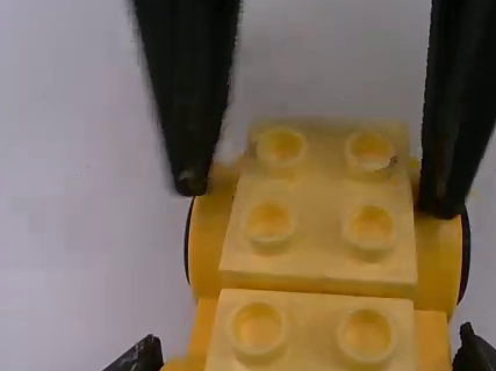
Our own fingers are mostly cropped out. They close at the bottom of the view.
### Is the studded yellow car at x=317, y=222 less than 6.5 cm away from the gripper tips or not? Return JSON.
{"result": true}

